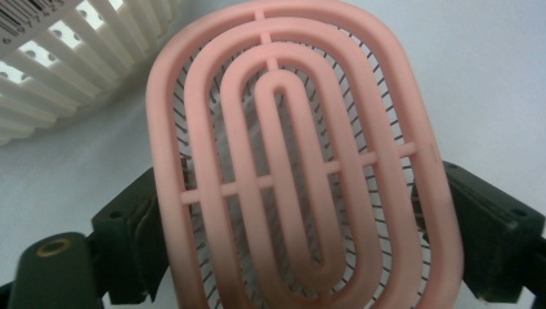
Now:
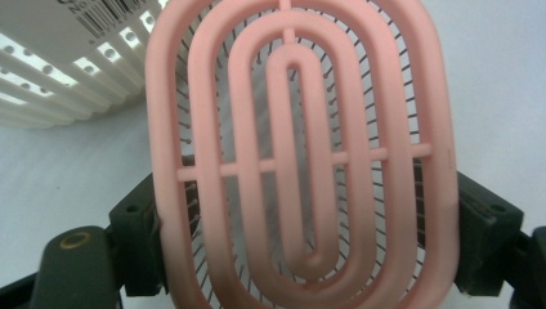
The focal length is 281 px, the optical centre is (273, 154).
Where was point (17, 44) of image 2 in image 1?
out of view
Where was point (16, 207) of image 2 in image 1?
out of view
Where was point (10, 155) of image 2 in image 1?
out of view
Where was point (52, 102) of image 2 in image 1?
out of view
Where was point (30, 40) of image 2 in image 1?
out of view
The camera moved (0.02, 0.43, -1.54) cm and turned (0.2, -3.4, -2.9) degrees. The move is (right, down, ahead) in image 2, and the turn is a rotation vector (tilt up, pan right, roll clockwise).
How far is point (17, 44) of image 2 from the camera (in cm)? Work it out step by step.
In image 1: out of view, so can't triangulate
Estimated depth ≈ 6.6 cm
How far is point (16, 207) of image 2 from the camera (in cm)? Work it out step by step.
In image 1: out of view, so can't triangulate
Estimated depth ≈ 11.4 cm
